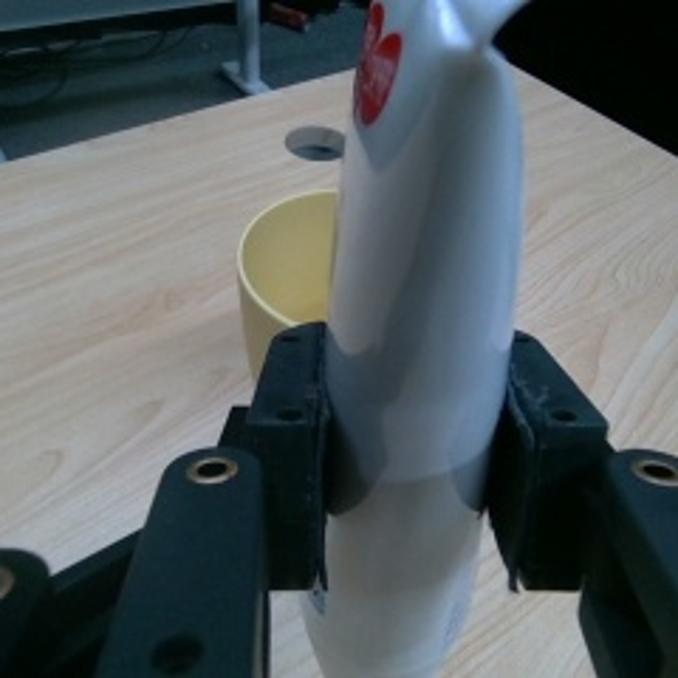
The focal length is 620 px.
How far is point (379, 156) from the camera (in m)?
0.064
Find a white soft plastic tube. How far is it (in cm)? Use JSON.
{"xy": [427, 241], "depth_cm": 6.5}
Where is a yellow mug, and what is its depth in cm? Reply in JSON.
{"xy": [286, 247], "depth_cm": 27.6}
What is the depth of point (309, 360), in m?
0.094
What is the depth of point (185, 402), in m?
0.301
